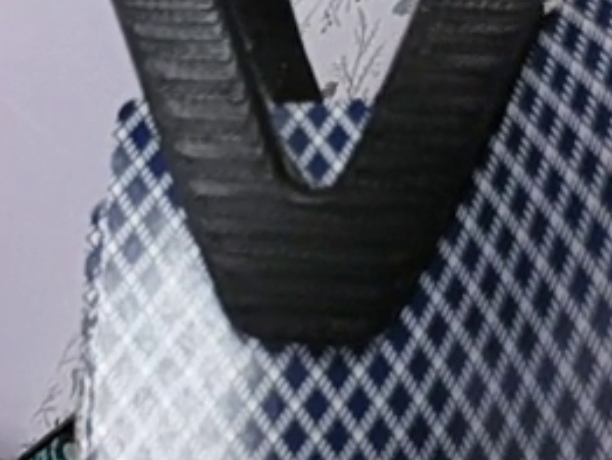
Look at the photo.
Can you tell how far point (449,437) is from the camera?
6 centimetres.
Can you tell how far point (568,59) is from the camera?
6 centimetres.
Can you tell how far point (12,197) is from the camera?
60 centimetres.
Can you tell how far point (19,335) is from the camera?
63 centimetres.
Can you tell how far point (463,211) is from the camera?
7 centimetres.
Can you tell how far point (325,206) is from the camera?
7 centimetres.
